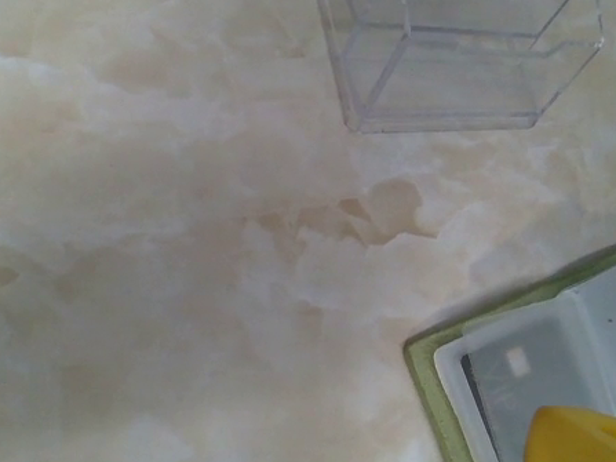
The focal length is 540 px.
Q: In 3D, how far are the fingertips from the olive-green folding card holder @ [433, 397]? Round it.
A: 5 in
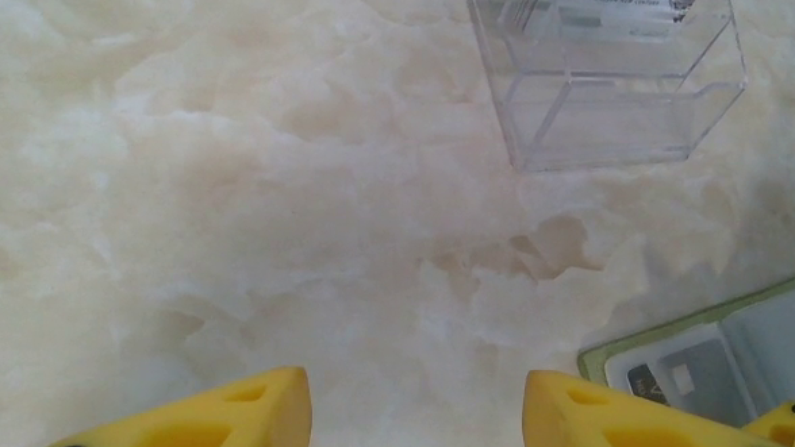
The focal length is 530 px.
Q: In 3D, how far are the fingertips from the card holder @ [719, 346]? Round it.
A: 8 in
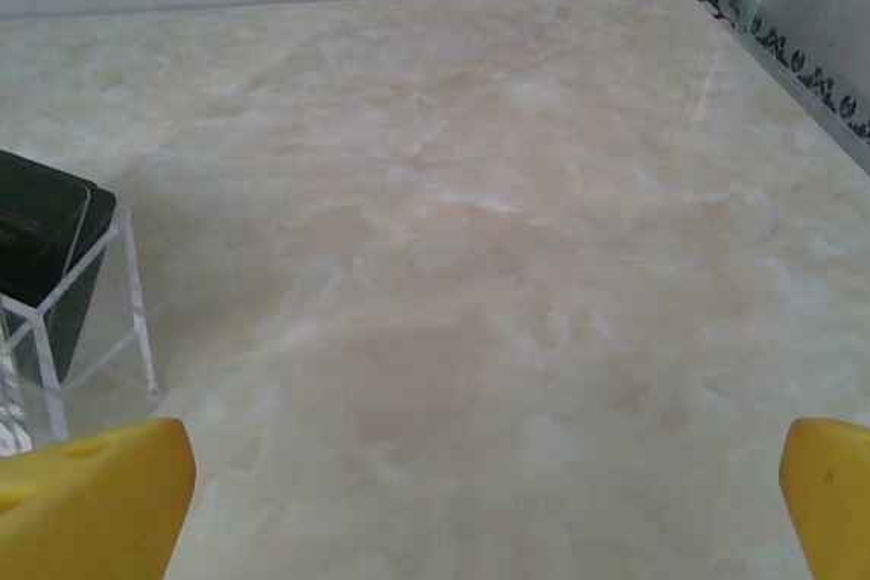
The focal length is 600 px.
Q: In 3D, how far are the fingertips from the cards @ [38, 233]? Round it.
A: 6 in
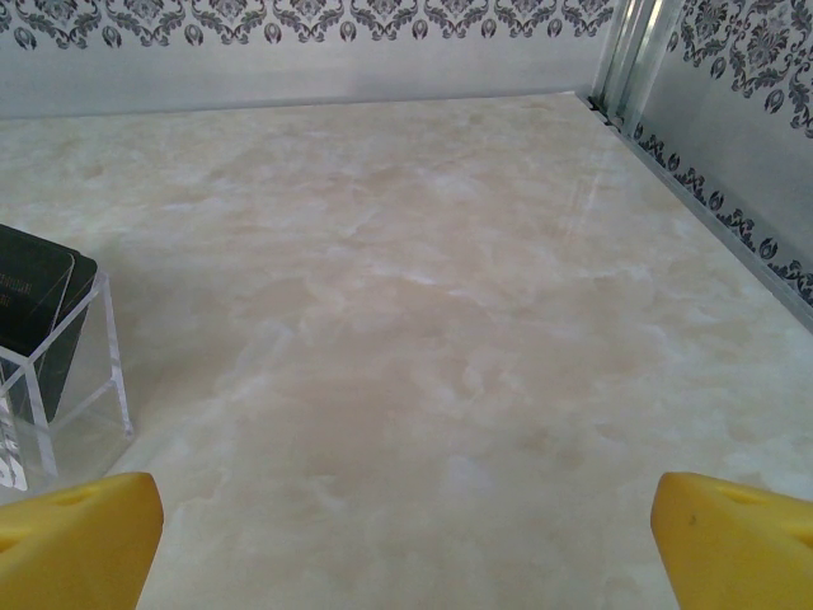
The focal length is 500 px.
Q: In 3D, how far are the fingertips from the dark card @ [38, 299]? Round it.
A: 5 in
